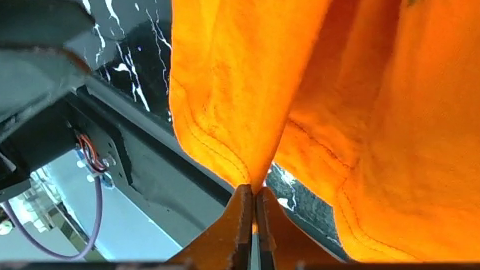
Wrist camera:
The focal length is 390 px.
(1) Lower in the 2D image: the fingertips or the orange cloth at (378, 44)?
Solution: the fingertips
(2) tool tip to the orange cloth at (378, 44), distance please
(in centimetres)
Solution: 6.9
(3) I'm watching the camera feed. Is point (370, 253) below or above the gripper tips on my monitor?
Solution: below
